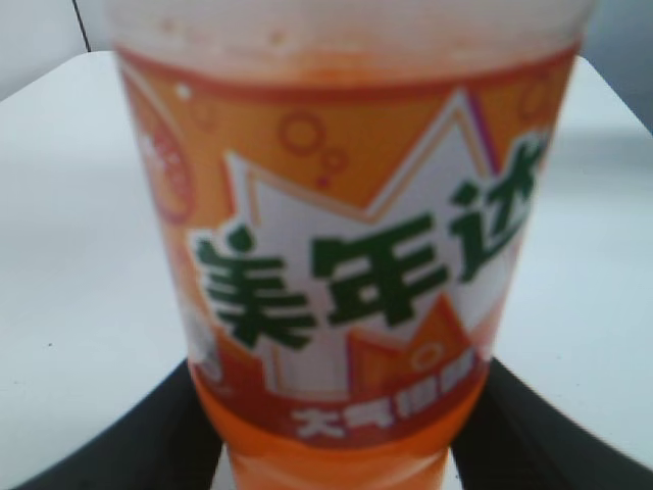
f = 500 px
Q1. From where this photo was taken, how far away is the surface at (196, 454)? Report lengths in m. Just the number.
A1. 0.093

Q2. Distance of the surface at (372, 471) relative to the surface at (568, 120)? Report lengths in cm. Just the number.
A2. 41.5

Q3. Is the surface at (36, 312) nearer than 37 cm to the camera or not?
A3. yes

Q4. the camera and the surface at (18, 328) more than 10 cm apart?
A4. yes

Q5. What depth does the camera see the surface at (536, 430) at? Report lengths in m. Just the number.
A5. 0.081

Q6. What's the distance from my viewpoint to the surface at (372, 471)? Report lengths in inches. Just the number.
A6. 3.1

